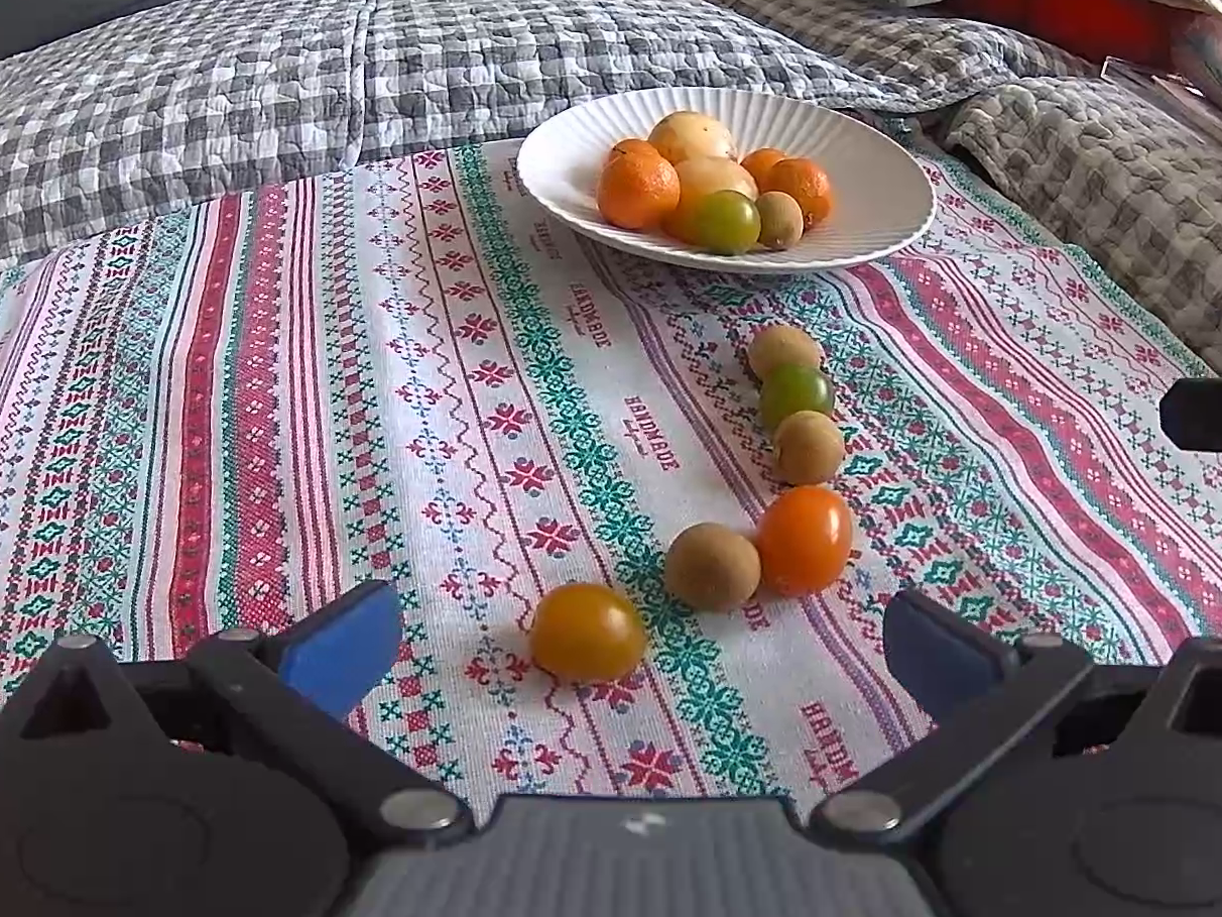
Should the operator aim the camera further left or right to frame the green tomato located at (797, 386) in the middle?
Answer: right
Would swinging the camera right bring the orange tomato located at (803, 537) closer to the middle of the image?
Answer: yes
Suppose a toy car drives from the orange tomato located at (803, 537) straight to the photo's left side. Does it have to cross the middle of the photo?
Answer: yes
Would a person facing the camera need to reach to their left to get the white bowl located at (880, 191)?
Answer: yes
